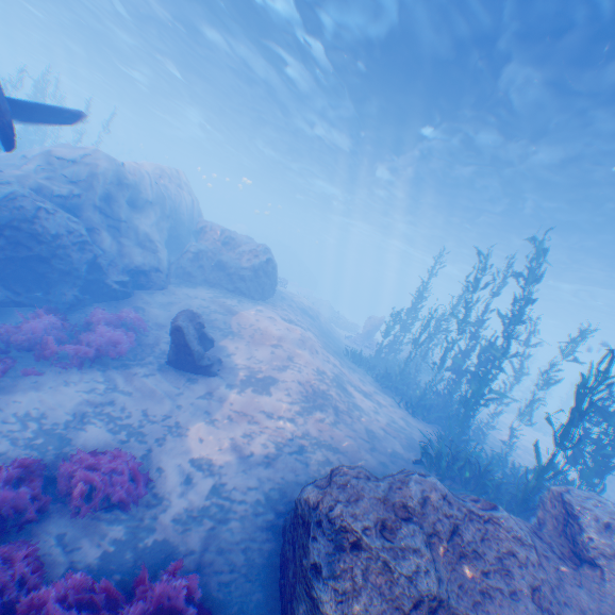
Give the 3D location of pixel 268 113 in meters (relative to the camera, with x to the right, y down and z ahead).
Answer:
(-2.87, -14.34, 25.46)

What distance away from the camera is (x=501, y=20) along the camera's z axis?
10583 mm

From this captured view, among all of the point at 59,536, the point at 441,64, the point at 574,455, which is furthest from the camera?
the point at 441,64

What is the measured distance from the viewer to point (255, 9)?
15.3m

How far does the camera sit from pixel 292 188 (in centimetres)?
4515

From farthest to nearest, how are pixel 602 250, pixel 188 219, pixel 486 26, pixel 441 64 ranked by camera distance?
pixel 602 250
pixel 188 219
pixel 441 64
pixel 486 26

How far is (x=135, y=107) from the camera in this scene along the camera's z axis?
43024mm

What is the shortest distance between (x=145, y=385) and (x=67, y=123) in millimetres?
8019

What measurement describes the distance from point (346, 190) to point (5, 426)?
108ft

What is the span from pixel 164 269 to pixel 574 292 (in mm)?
35218

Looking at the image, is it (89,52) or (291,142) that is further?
(89,52)

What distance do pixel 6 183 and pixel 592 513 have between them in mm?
16029

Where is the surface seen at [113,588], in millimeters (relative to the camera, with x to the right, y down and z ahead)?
(-2624, 3808, 4547)

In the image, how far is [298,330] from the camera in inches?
553

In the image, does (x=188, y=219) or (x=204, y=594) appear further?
(x=188, y=219)

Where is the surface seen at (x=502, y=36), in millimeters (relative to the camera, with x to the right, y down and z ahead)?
(6269, -8679, 11057)

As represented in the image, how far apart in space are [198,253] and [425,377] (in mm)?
14825

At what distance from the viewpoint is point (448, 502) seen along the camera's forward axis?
5.41 metres

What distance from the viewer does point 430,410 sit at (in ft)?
45.8

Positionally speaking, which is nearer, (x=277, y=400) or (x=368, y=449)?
(x=368, y=449)

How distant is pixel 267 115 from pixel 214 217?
36.4 metres

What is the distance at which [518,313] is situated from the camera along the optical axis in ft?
37.1

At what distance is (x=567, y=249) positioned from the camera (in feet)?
77.6
